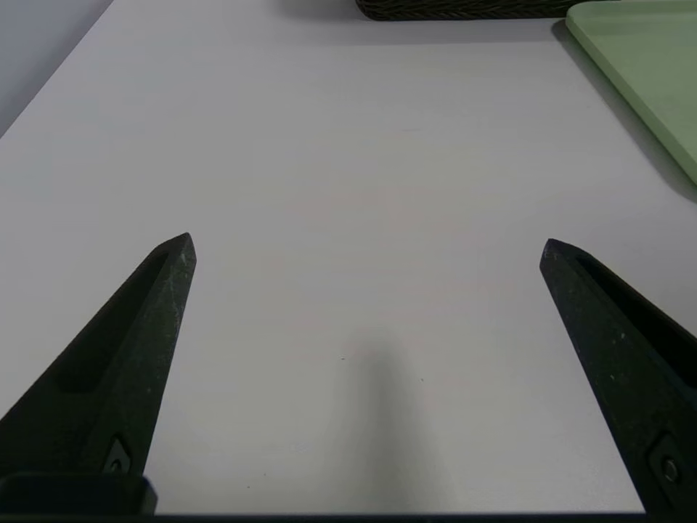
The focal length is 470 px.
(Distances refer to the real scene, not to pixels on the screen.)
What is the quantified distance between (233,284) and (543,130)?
0.727ft

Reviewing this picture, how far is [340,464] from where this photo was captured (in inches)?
6.51

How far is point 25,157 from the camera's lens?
0.291 metres

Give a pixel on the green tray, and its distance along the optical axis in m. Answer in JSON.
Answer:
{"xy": [665, 109], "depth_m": 0.319}

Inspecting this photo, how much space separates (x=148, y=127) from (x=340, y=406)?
0.784 ft

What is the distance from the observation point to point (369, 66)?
1.209 feet

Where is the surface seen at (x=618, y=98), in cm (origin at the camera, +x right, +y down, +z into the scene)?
(19.0, -11.4, 33.4)

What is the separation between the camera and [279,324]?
0.205 meters

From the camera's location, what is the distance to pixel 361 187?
0.268m

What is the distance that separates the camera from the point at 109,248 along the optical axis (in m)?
0.236

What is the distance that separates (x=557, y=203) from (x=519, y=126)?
0.250 feet

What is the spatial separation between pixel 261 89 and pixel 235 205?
0.130 meters

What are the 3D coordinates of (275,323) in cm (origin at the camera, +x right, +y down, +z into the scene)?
(-3.2, 2.7, 20.5)

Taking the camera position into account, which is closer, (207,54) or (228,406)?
(228,406)

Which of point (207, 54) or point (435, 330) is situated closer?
point (435, 330)

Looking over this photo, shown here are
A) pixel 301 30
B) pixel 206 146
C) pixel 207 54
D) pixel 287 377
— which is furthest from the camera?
pixel 301 30

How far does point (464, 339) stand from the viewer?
20.1 centimetres

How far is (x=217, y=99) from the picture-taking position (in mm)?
336
